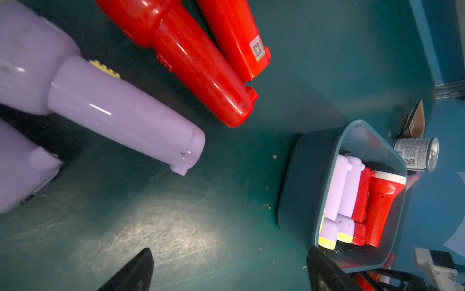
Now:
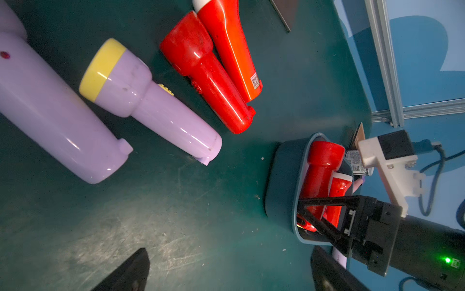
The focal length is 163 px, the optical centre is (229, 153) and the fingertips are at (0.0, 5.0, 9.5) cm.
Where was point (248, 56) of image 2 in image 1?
[246, 10]
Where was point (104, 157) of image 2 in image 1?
[5, 178]
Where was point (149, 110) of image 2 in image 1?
[68, 101]
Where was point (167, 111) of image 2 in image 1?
[103, 101]
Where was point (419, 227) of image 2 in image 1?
out of view
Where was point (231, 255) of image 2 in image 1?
[232, 279]
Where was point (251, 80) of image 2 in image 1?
[251, 48]
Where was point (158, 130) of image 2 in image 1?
[98, 130]
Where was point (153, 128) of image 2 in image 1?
[90, 127]
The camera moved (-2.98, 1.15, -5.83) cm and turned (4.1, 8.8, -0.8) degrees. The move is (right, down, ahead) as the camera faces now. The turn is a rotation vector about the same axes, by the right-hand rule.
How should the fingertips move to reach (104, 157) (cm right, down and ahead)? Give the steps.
Same point in image 1: (5, 178)
Lens distortion: small
Corrected for the turn = (5, 178) rotated by (-4.1, -8.8, 0.8) degrees = (-93, 195)
Parallax in x = -93 - 104 = -197 px
Pixels from centre = -93 - 229 = -322 px
Depth = (focal length × move right - pixels from centre × move ahead) / parallax = (163 × (-2.98) - (-322) × (-5.83)) / (-197) = (-485.74 - 1877.26) / (-197) = -2363 / (-197) = 12.0 cm
Right of the camera = (x - centre x) × depth / focal length = (104 - 229) × 12.0 / 163 = -9.2 cm
Down from the camera = (y - centre y) × depth / focal length = (157 - 153) × 12.0 / 163 = 0.3 cm
From the fingertips = (right, down, depth) - fingertips = (-9.2, 0.3, 12.0) - (0.0, 5.0, 9.5) = (-9.2, -4.7, 2.5) cm
If I closed now, would that point be between the fingertips? no
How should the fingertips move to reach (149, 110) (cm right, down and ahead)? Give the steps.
Same point in image 1: (68, 101)
Lens distortion: small
Corrected for the turn = (68, 101) rotated by (-4.1, -8.8, 0.8) degrees = (15, 102)
Parallax in x = 15 - 149 = -134 px
Pixels from centre = 15 - 229 = -214 px
Depth = (focal length × move right - pixels from centre × move ahead) / parallax = (163 × (-2.98) - (-214) × (-5.83)) / (-134) = (-485.74 - 1247.62) / (-134) = -1733.36 / (-134) = 12.9 cm
Right of the camera ≈ -6.5 cm
Down from the camera ≈ -3.2 cm
From the fingertips = (right, down, depth) - fingertips = (-6.5, -3.2, 12.9) - (0.0, 5.0, 9.5) = (-6.5, -8.2, 3.4) cm
If I closed now, would that point be between the fingertips? no
